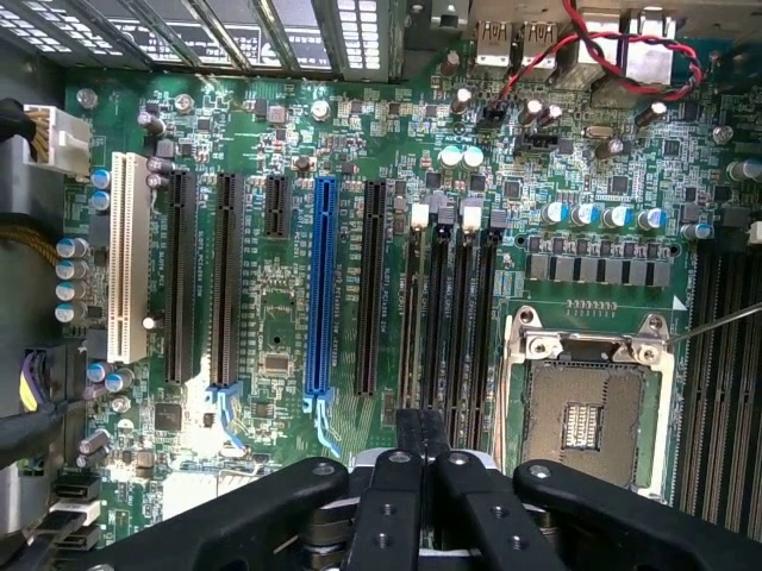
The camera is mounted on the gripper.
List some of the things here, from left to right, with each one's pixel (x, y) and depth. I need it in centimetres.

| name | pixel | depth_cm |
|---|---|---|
| silver capacitor | [66, 290] | 19.2 |
| silver capacitor | [67, 248] | 19.2 |
| white power connector | [69, 137] | 18.0 |
| silver capacitor | [82, 462] | 19.5 |
| silver capacitor | [99, 439] | 20.1 |
| silver capacitor | [120, 380] | 19.6 |
| white PCI slot | [130, 194] | 18.5 |
| silver capacitor | [150, 123] | 18.8 |
| silver capacitor | [155, 164] | 18.8 |
| black expansion slot | [180, 257] | 19.2 |
| black expansion slot | [230, 195] | 19.0 |
| black expansion slot | [278, 199] | 19.3 |
| blue expansion slot | [317, 388] | 19.7 |
| green motherboard | [361, 253] | 19.7 |
| black expansion slot | [374, 206] | 19.2 |
| black memory slot | [407, 369] | 20.1 |
| black memory slot | [438, 274] | 19.8 |
| black memory slot | [461, 330] | 19.9 |
| black memory slot | [491, 238] | 18.7 |
| silver capacitor | [531, 108] | 18.5 |

